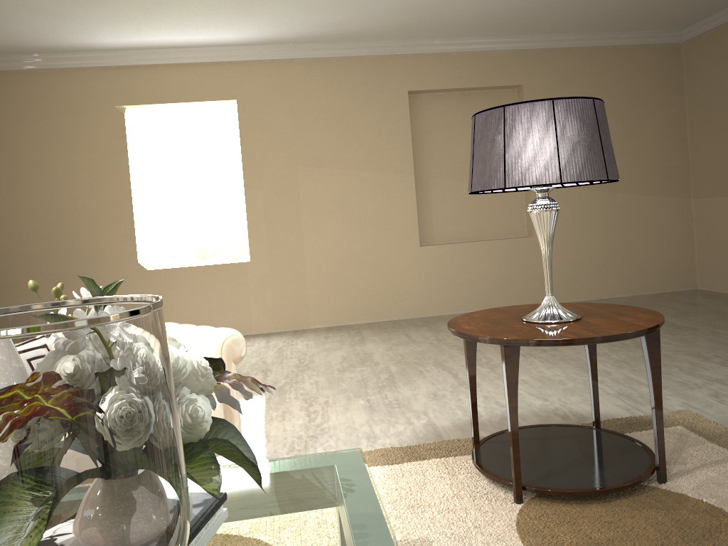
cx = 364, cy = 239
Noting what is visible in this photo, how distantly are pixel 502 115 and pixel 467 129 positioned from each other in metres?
3.79

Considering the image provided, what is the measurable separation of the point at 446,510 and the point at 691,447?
0.93 m

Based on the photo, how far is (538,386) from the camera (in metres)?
3.07

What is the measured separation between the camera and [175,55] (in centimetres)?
508

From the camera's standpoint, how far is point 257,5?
13.9ft

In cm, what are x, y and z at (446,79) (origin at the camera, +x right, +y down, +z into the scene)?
(71, -138, 542)

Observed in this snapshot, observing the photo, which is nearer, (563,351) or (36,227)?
(563,351)

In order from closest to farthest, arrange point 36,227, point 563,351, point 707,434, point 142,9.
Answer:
point 707,434 < point 563,351 < point 142,9 < point 36,227

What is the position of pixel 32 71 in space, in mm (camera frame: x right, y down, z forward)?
(-2612, -1322, 4958)

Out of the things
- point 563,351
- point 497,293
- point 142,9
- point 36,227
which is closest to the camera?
point 563,351

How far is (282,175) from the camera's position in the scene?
5.24 metres

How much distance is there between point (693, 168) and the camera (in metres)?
5.71

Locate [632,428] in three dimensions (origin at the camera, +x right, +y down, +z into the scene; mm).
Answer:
(1013, 714, 2376)

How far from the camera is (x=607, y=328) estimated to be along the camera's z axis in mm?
1825

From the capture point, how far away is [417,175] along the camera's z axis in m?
5.55

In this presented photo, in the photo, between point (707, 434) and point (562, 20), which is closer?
point (707, 434)

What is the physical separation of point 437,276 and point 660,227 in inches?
83.5

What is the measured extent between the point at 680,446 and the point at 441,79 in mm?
3875

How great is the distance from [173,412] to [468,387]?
1.74 meters

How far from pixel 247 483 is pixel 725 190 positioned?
209 inches

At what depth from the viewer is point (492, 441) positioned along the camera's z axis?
7.35ft

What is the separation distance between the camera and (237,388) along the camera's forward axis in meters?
1.21

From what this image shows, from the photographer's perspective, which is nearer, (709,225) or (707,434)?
(707,434)
